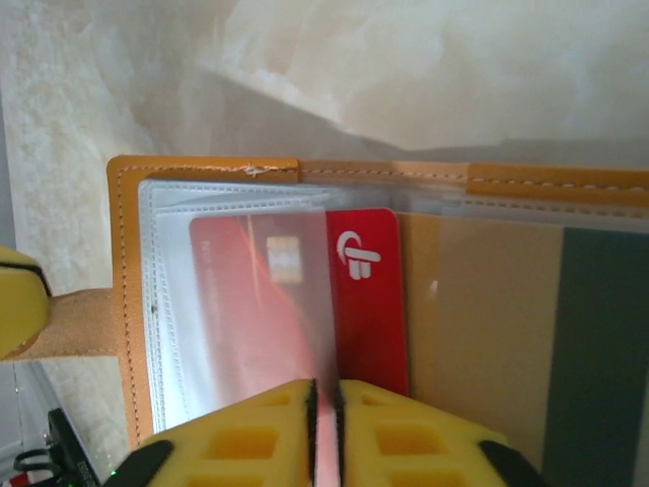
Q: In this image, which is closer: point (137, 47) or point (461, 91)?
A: The nearer one is point (461, 91).
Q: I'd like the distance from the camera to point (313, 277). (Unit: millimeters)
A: It's roughly 88 millimetres from the lens.
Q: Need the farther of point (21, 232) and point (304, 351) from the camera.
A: Point (21, 232) lies farther out.
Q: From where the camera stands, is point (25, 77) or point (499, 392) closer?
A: The nearer one is point (499, 392).
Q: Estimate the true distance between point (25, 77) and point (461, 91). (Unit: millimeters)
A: Approximately 341 millimetres.
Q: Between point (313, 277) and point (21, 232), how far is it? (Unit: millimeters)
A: I'd say 424 millimetres.
